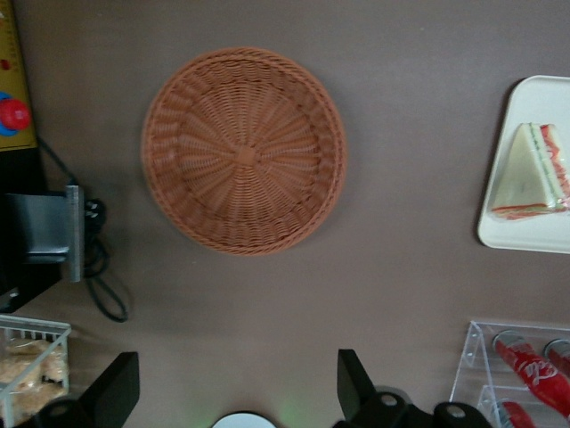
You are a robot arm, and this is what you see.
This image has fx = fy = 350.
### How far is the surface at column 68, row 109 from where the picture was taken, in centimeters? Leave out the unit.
53.3

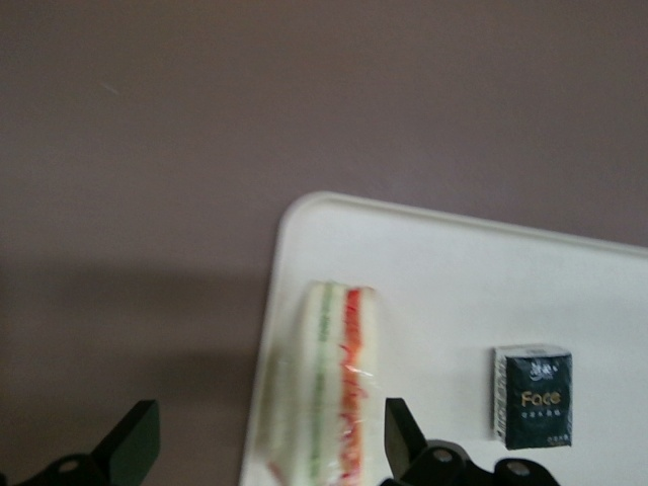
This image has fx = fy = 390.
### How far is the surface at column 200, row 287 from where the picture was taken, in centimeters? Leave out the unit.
29.5

